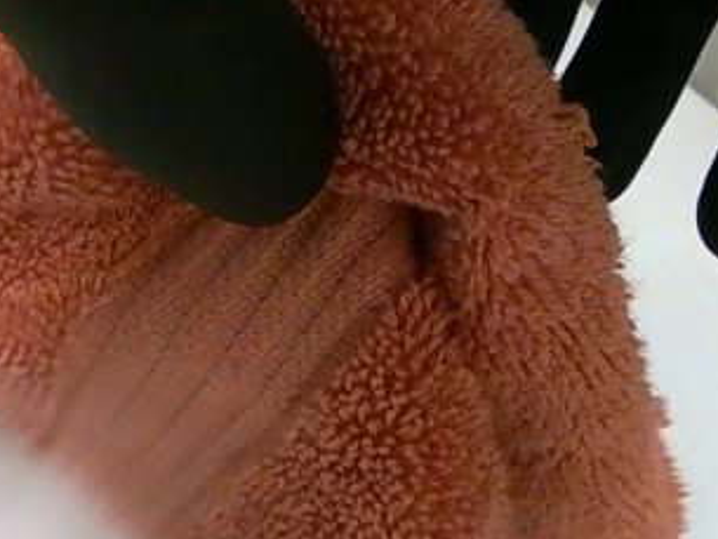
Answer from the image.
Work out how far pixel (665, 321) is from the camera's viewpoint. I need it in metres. 0.433m.
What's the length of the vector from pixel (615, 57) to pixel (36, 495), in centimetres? 20.5cm.
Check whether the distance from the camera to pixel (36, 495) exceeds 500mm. No.
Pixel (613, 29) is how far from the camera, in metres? 0.143m.
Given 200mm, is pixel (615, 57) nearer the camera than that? Yes.
